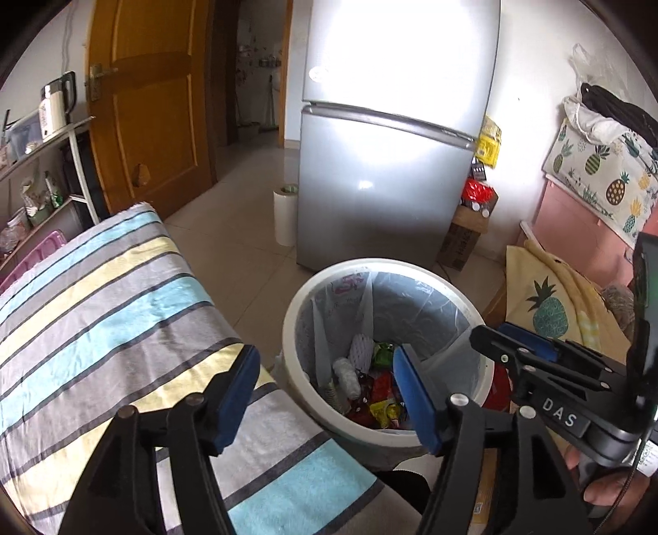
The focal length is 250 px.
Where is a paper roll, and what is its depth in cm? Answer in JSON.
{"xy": [286, 194], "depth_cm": 95.0}
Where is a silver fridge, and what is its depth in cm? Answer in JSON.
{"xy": [398, 78], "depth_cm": 43.9}
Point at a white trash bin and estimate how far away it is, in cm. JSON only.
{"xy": [396, 301], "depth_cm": 36.8}
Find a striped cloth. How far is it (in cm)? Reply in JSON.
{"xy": [110, 324], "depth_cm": 17.8}
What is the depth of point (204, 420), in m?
0.066
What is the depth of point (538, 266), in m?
0.461
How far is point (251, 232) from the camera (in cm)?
117.6
